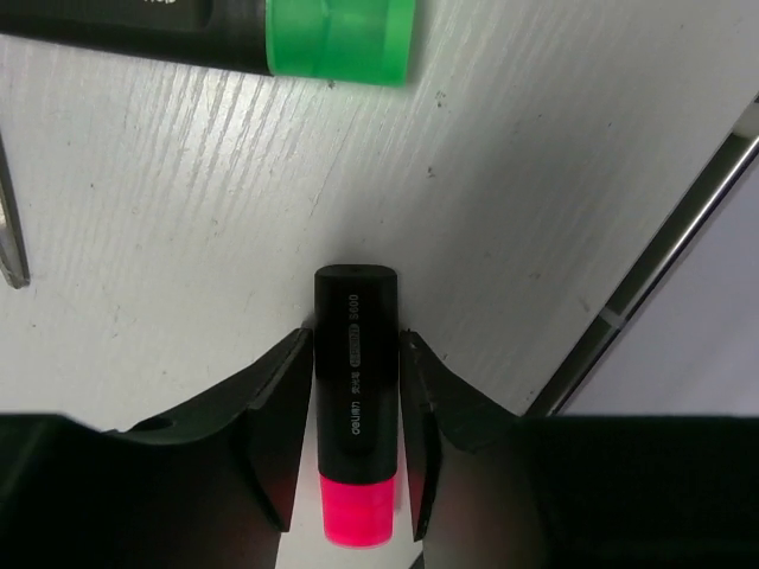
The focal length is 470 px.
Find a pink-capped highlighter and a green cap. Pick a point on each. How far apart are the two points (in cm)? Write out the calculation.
Pink-capped highlighter: at (355, 391), depth ≈ 13.6 cm
Green cap: at (339, 23), depth ≈ 10.0 cm
Offset across the image ≈ 8.8 cm
Depth offset = 13.6 - 10.0 = 3.6 cm
Straight-line distance = √(offset across the image² + depth offset²) = √(8.8² + 3.6²) = 9.5 cm
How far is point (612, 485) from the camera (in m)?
0.031
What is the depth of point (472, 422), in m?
0.077
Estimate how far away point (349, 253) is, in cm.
13.9
